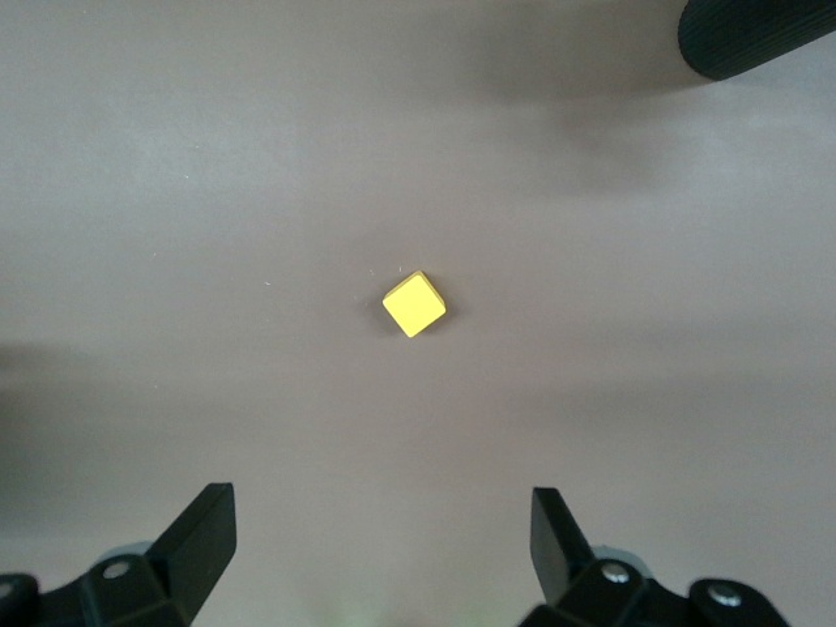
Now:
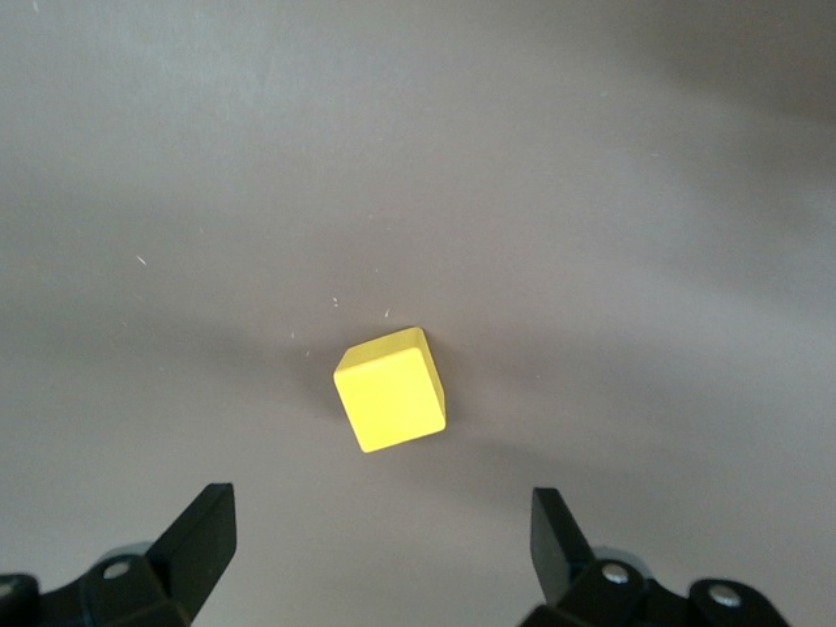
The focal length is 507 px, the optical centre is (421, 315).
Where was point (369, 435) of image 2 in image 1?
[409, 327]
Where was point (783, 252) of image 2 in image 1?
[595, 167]
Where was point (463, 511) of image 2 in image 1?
[478, 366]
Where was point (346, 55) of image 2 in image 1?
[338, 146]
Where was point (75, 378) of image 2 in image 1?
[248, 359]
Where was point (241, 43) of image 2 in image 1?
[285, 158]
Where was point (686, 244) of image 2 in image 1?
[543, 180]
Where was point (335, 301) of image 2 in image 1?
[371, 271]
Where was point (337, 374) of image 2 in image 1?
[383, 301]
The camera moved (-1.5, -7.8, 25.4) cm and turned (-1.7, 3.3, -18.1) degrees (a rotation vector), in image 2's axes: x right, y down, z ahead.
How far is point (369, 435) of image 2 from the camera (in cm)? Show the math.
Same point in image 1: (409, 327)
Lens distortion: small
Without the rotation = (409, 327) rotated by (1.7, -3.3, 18.1) degrees = (379, 303)
Parallax in y = 303 - 435 = -132 px
Pixels from centre = 303 - 315 = -12 px
Depth = (focal length · move down - pixels from centre · move ahead) / parallax = (507 · (-7.8) - (-12) · 25.4) / (-132) = (-3954.6 - (-304.8)) / (-132) = -3649.8 / (-132) = 27.7 cm
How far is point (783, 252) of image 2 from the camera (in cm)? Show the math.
Same point in image 1: (595, 167)
Lens distortion: small
Without the rotation = (595, 167) rotated by (1.7, -3.3, 18.1) degrees = (603, 210)
Parallax in x = 603 - 783 = -180 px
Pixels from centre = 603 - 421 = 182 px
Depth = (focal length · move right - pixels from centre · move ahead) / parallax = (507 · (-1.5) - 182 · 25.4) / (-180) = (-760.5 - 4622.8) / (-180) = -5383.3 / (-180) = 29.9 cm
